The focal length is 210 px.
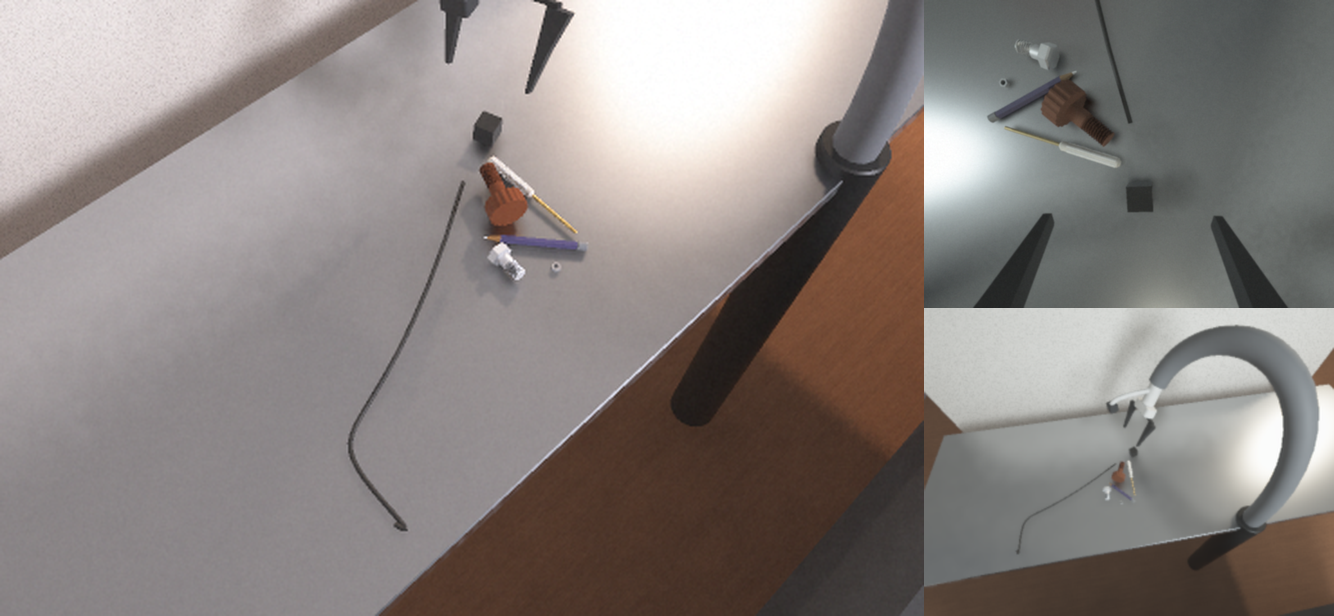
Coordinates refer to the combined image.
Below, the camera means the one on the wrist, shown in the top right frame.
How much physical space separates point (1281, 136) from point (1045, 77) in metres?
0.273

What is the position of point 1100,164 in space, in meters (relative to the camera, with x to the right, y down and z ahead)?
(-0.034, 0.013, 0.251)

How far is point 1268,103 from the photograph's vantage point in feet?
0.739

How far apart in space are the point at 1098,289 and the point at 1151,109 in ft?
0.742

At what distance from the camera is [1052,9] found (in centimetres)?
24.7

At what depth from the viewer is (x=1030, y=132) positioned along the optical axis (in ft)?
0.852

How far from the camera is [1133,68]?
0.240 m

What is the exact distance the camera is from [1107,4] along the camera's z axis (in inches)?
9.43

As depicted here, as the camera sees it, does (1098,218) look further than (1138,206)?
Yes

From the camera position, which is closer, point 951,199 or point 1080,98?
point 1080,98

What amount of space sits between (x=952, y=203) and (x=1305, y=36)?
1.500 ft

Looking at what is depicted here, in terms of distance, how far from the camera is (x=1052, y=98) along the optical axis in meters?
0.205

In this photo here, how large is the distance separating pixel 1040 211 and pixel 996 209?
0.060m

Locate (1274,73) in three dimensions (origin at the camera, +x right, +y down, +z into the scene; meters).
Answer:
(0.152, -0.084, 0.223)

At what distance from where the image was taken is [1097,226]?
0.256 m

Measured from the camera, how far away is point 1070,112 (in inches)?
8.57

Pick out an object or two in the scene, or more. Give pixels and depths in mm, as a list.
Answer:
- nut [1002, 82]: 258 mm
- bolt [1039, 53]: 227 mm
- screwdriver [1076, 149]: 241 mm
- pencil [1027, 98]: 247 mm
- cube [1139, 197]: 221 mm
